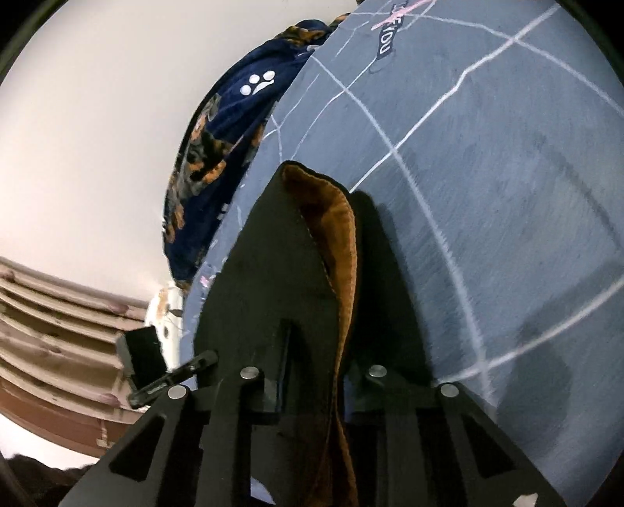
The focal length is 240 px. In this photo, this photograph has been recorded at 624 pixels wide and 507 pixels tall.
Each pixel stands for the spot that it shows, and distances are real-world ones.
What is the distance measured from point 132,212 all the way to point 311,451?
908mm

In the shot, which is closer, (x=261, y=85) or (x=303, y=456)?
(x=303, y=456)

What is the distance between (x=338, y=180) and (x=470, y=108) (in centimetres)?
10.8

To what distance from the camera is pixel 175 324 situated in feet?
2.71

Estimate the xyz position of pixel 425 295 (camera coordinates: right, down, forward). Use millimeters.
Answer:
(51, 13, 96)

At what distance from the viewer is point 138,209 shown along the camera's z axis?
66.9 centimetres

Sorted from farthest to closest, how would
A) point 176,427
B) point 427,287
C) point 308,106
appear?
point 308,106 > point 427,287 > point 176,427

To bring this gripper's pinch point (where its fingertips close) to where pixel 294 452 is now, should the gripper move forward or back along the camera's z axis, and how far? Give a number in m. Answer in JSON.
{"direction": "back", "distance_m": 0.054}

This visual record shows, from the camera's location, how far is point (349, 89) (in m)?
0.19

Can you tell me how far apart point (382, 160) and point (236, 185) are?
0.40m

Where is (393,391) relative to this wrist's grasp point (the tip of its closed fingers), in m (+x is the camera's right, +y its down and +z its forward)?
(0.026, 0.004, -0.063)

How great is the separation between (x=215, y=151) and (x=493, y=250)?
0.47 m

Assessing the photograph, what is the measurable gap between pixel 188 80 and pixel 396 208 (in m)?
0.58

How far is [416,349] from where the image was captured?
9.3 cm

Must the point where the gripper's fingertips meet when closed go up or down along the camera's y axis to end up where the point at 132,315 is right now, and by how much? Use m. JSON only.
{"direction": "down", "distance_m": 0.246}

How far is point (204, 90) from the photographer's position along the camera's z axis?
1.373 ft

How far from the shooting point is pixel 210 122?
0.38 m

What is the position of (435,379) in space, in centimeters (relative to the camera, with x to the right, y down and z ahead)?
(5.2, 4.7, 8.1)

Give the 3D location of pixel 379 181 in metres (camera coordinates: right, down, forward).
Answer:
(0.042, -0.050, 0.135)

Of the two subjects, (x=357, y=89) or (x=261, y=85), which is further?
(x=261, y=85)

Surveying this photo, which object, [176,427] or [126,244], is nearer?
[176,427]

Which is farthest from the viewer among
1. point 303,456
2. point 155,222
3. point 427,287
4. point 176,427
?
point 155,222

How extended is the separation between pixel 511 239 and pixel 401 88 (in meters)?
0.13

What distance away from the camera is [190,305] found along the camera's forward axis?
0.68 m

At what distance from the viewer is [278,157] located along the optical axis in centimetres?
29.6

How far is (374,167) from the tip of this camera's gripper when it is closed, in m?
0.11

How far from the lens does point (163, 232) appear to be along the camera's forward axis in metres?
0.70
